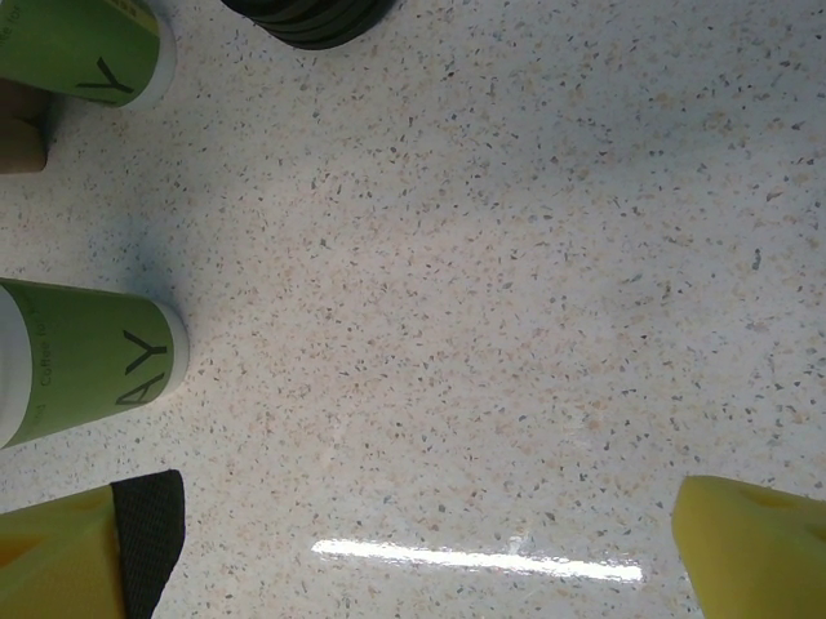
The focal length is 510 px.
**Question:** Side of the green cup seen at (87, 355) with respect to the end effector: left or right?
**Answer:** From what I can see, left.

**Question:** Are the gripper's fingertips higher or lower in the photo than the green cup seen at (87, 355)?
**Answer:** In the photo, the gripper's fingertips appear lower than the green cup seen at (87, 355).

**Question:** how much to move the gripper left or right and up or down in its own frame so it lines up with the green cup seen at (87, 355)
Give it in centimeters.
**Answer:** It's 15.6 centimeters left and 4.9 centimeters down in the gripper's frame.

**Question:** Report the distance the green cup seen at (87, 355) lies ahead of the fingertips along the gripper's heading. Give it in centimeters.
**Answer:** 13.4 centimeters forward.

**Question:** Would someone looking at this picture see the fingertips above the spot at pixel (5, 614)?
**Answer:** Yes.

